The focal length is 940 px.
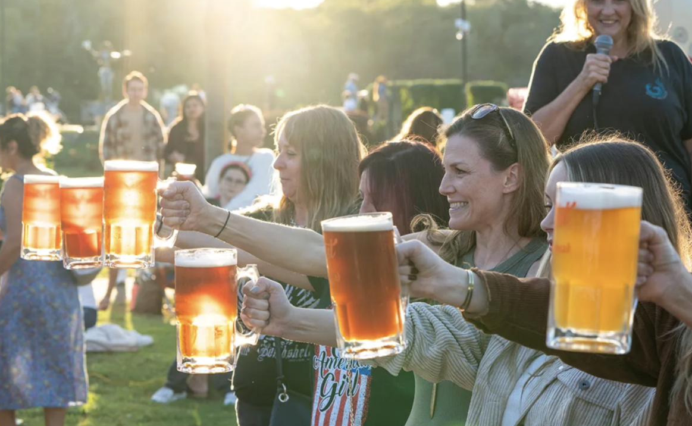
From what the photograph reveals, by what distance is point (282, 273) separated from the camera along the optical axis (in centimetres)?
350

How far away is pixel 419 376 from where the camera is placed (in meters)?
2.82

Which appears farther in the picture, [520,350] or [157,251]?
[157,251]

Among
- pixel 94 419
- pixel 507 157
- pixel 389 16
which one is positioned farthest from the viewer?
pixel 389 16

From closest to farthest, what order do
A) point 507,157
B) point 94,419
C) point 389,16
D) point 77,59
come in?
point 507,157
point 94,419
point 77,59
point 389,16

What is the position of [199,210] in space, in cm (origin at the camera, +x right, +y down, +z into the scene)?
(-42, -1, 271)

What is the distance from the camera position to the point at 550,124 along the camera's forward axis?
421 cm

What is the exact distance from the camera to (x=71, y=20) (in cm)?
4723

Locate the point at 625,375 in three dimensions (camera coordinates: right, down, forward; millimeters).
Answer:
(607, 353, 2039)

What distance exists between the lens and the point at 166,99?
19799mm

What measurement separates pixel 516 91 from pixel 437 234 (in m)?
4.78

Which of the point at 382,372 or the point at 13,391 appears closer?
the point at 382,372

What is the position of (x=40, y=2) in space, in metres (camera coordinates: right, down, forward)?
(-13.30, -9.17, 40.79)

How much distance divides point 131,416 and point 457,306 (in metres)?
5.27

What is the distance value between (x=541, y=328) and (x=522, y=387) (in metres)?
0.62

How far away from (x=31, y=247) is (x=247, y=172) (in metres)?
4.63

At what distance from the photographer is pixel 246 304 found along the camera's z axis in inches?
97.9

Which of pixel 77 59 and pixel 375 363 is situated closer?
pixel 375 363

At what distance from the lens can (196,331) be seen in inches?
92.5

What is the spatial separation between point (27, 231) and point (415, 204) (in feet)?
4.58

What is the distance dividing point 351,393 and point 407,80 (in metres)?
58.6

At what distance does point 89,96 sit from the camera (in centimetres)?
5223

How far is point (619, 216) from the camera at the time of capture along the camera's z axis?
155 centimetres
